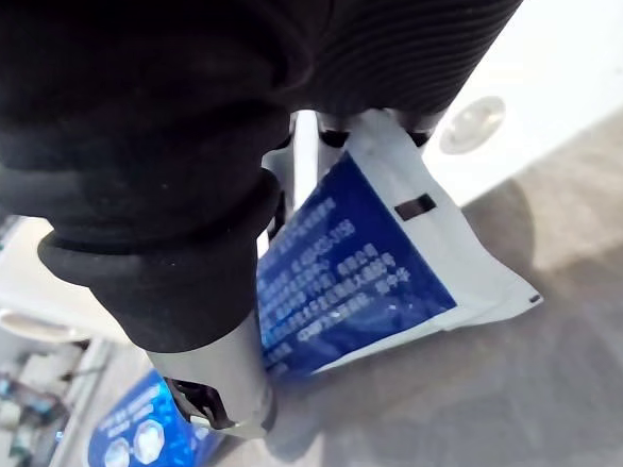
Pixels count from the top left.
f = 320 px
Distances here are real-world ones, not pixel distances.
the spot at (x=65, y=207) to the spot at (x=397, y=21) dist: 6.9 cm
the spot at (x=231, y=457) to the spot at (x=107, y=240) dist: 12.6 cm
the spot at (x=354, y=46) to the spot at (x=387, y=136) dist: 2.6 cm
sensor-to-spot at (x=354, y=46) distance: 7.1 cm
the spot at (x=87, y=276) z distance from camera: 6.1 cm
distance from camera to the spot at (x=107, y=240): 5.8 cm
closest between the spot at (x=397, y=21) and the spot at (x=387, y=136): The spot at (x=397, y=21)
